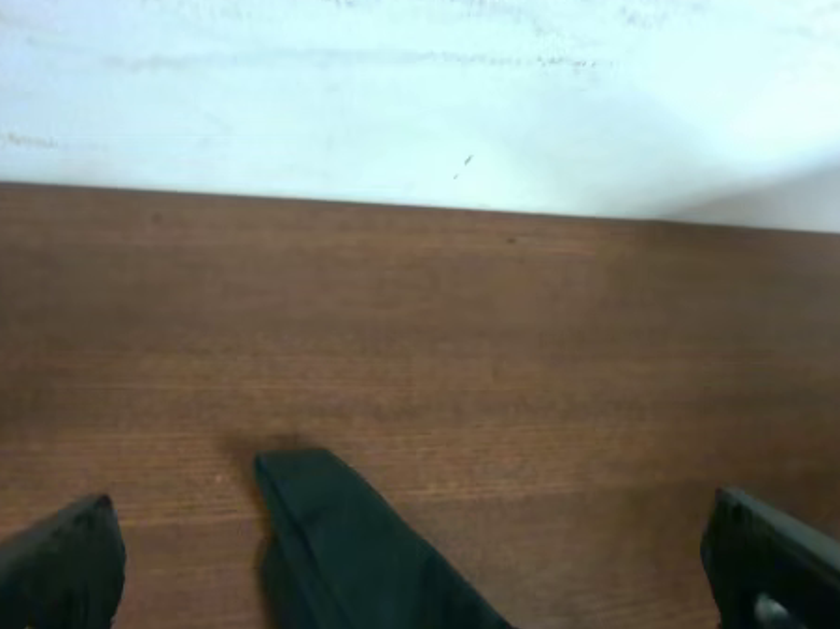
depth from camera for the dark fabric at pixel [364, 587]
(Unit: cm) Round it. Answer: 21 cm
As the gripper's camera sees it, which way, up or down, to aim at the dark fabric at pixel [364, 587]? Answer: down
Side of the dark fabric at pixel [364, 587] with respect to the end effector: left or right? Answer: left
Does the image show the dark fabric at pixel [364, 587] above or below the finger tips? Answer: below
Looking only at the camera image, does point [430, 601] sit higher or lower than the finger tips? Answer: lower
